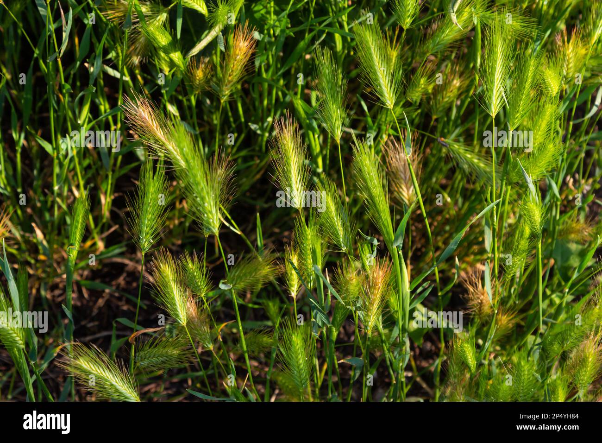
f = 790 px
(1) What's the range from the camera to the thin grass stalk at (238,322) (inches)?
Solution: 26.9 in
